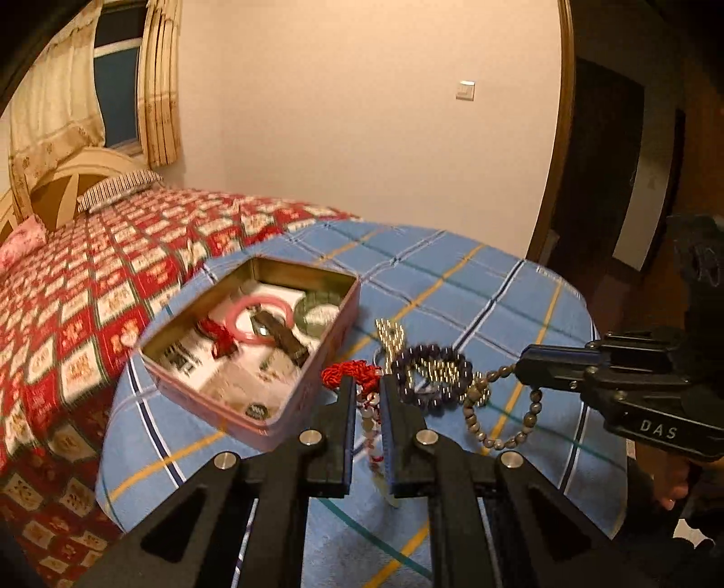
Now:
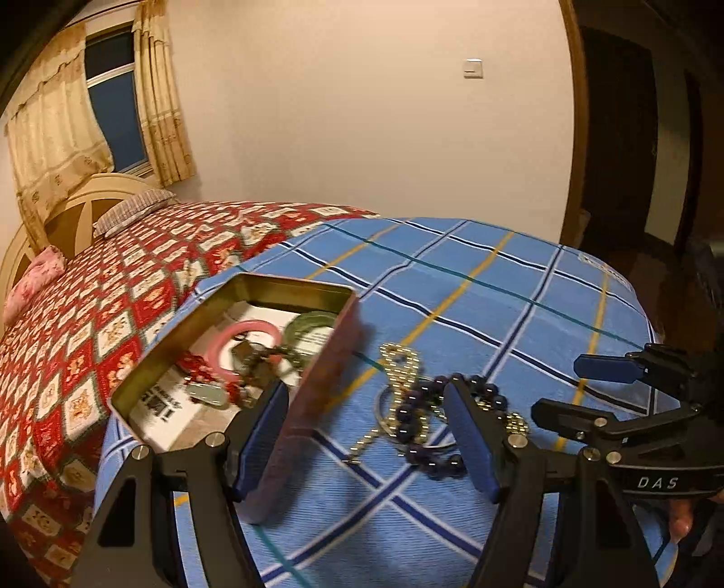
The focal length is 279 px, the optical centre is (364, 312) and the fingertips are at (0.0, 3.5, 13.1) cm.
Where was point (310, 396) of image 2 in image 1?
[324, 357]
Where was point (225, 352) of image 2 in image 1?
[241, 319]
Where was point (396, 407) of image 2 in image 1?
[389, 364]
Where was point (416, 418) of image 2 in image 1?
[405, 372]
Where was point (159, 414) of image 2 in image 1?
[181, 368]
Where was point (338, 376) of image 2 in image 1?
[342, 342]
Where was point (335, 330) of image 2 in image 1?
[342, 308]
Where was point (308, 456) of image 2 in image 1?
[320, 401]
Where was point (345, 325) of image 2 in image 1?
[349, 305]
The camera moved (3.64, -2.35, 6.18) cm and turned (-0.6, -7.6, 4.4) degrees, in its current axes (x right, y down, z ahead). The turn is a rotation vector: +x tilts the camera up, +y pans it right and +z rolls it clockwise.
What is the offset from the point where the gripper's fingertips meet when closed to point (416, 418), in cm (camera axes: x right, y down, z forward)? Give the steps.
In image 1: (405, 372)
Lens distortion: too large to triangulate
Depth by eye ≈ 17.1 cm
Right of the camera ≈ 3.4 cm
Down from the camera ≈ 7.0 cm
From the fingertips = (right, down, depth) - fingertips = (3.4, 7.0, 17.1) - (0.0, 3.5, 13.1) = (3.4, 3.5, 4.0) cm
Is that point where the fingertips would close? no
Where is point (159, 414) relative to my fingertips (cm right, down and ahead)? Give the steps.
In image 1: (181, 368)
Lens distortion: too large to triangulate
Depth by eye ≈ 18.0 cm
Right of the camera ≈ -17.7 cm
Down from the camera ≈ 8.8 cm
From the fingertips = (right, down, depth) - fingertips = (-17.7, 8.8, 18.0) - (0.0, 3.5, 13.1) = (-17.7, 5.3, 4.9) cm
Is that point where the fingertips would close? no
